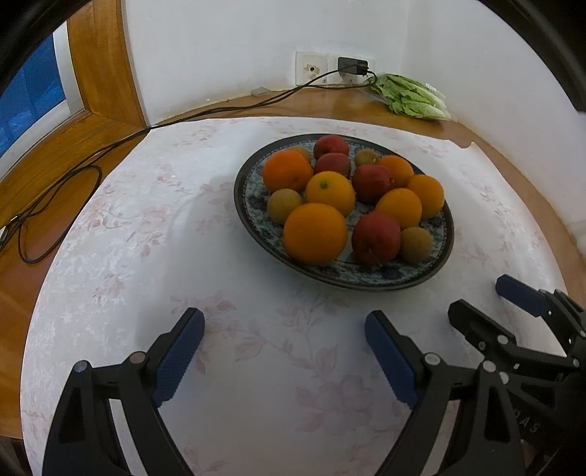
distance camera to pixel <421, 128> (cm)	32.0
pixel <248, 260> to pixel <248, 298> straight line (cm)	2.6
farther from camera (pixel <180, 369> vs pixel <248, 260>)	pixel <248, 260>
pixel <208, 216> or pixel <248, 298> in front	pixel <248, 298>
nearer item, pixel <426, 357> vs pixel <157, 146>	pixel <426, 357>
